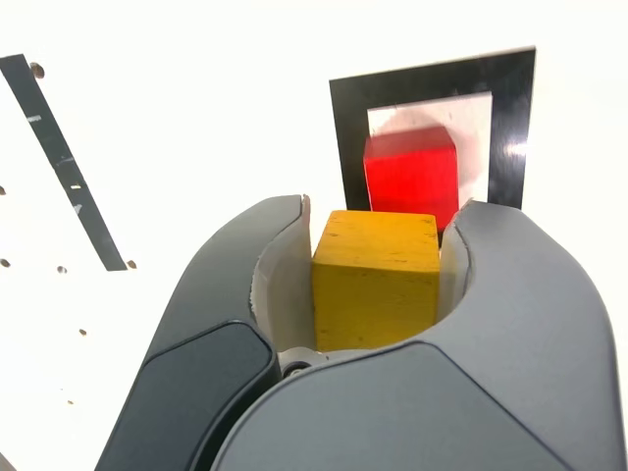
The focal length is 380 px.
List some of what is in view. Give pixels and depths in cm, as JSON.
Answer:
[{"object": "red cube", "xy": [411, 176], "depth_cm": 17.4}, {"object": "yellow cube", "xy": [376, 278], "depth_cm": 11.5}]

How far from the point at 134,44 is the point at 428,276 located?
19.8 centimetres

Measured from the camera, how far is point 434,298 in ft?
0.372

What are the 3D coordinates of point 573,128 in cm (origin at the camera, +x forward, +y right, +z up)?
(18.9, 13.1, 5.4)

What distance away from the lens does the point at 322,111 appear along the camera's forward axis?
20.6 centimetres

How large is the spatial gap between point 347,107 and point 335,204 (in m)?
0.057

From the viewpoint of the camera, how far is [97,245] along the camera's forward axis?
0.281 meters

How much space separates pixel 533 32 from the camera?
0.569ft

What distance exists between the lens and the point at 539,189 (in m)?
0.207

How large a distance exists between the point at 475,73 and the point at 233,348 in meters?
0.179

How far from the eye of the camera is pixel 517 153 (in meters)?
0.200

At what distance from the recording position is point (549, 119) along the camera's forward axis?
0.189m

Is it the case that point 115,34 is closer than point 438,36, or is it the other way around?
point 438,36

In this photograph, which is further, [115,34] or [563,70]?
[115,34]

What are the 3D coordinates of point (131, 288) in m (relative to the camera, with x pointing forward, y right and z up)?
(0.297, -0.140, -0.041)

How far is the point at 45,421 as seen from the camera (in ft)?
1.381

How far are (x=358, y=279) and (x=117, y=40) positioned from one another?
191mm
